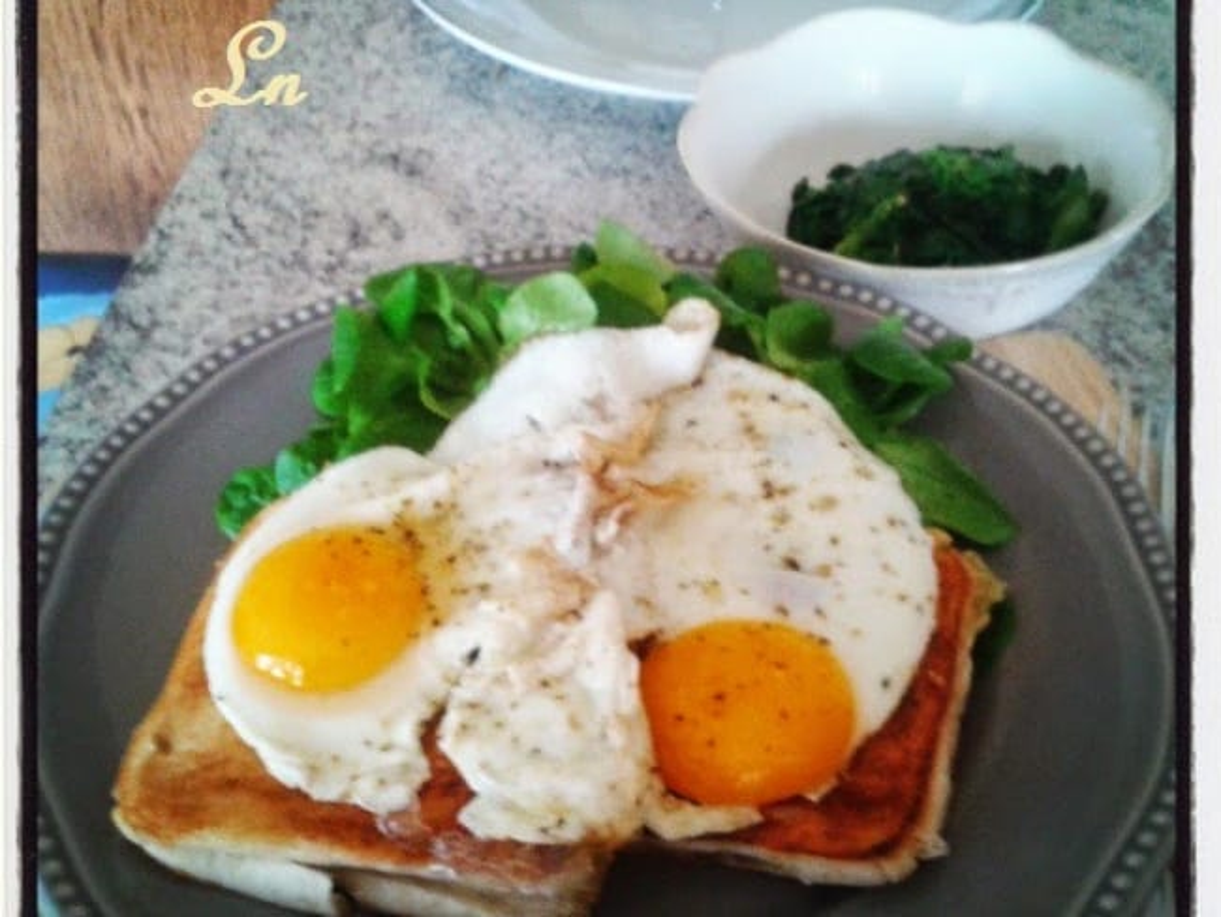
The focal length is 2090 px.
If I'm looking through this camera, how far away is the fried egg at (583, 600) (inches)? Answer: About 16.9 inches.
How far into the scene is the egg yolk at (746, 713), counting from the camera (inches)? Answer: About 16.2 inches.
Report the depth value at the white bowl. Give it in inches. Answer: About 20.7 inches.
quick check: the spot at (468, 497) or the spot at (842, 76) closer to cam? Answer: The spot at (468, 497).
